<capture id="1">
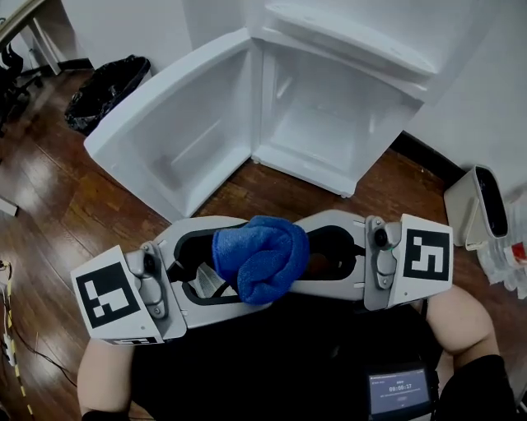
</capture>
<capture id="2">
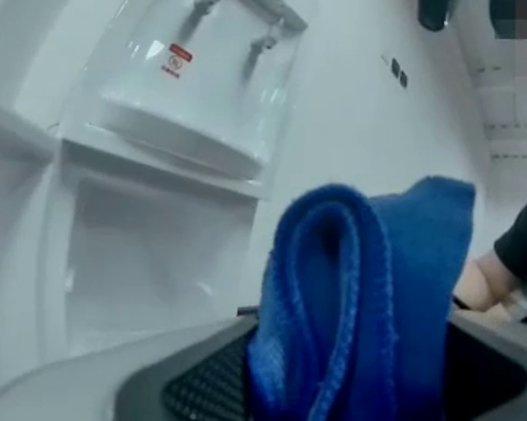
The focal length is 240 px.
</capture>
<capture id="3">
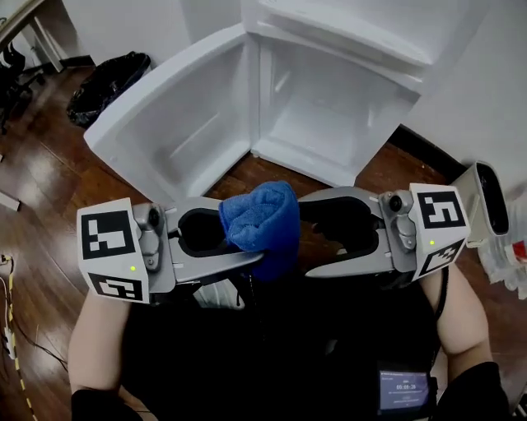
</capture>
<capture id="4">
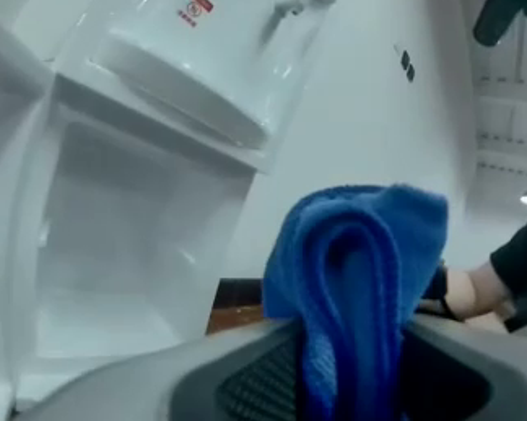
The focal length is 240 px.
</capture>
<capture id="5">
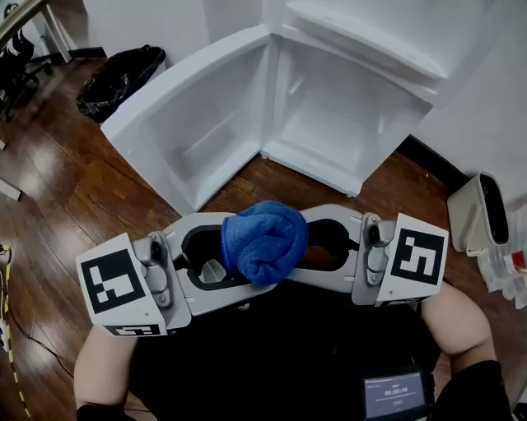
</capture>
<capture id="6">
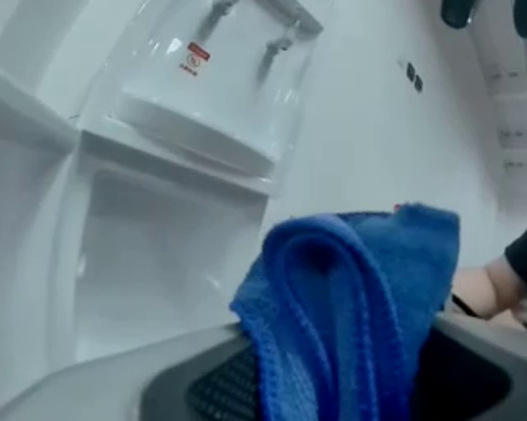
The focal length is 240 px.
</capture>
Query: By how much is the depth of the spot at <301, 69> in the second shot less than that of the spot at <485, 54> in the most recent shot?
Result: 52.6 inches
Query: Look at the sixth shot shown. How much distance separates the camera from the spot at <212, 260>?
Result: ~17.2 inches
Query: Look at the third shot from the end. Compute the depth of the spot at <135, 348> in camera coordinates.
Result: ~14.4 inches
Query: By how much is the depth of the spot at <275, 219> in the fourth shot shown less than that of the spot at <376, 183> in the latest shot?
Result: 8.3 inches
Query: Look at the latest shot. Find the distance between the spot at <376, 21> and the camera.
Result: ~36.2 inches
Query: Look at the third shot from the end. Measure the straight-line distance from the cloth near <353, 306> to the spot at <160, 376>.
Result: ~2.5 inches
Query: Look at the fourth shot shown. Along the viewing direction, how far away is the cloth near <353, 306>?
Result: ~3.1 inches
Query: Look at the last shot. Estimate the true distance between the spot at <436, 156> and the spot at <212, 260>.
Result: ~66.5 inches
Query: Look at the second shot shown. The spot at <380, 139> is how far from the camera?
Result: ~44.4 inches
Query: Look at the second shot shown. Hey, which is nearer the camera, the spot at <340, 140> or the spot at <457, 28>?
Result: the spot at <340, 140>
